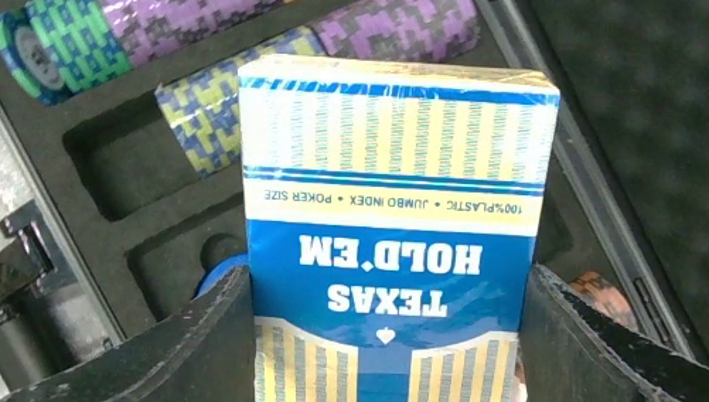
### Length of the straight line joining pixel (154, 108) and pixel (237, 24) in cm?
Around 4.9 centimeters.

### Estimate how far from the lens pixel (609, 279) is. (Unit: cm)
Around 27.4 centimeters.

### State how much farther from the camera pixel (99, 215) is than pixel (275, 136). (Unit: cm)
Around 11.8 centimeters.

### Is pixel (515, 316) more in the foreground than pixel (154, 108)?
Yep.

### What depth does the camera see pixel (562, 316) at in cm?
Around 10.8 centimeters.

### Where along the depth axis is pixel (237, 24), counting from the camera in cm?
Around 25.9 centimeters.

